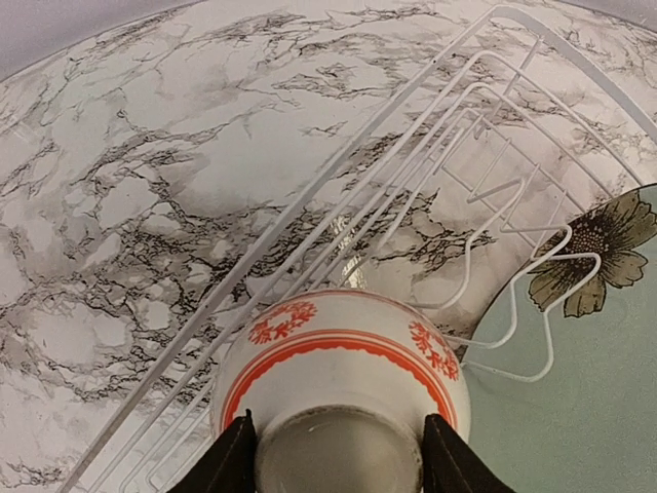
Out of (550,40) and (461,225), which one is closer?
(550,40)

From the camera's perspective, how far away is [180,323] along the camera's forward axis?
0.225m

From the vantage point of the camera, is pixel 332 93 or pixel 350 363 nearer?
pixel 350 363

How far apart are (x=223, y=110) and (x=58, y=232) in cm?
18.3

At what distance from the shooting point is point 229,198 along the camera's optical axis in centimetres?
24.6

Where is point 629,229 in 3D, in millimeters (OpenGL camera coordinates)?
(179, 15, -157)

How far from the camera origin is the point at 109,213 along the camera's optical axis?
0.243m

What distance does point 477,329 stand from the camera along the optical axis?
0.216 metres

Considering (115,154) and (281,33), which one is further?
(281,33)

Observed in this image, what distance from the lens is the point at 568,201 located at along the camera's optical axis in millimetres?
253

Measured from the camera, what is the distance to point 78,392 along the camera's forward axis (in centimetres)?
20.9

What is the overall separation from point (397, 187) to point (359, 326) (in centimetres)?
16.4

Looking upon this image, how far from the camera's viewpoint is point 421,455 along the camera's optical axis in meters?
0.082

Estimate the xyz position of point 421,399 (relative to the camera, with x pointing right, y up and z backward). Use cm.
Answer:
(2.6, -4.3, -9.5)

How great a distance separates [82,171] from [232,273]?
18.2 centimetres

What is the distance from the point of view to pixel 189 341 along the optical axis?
0.222 meters

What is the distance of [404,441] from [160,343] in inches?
7.91
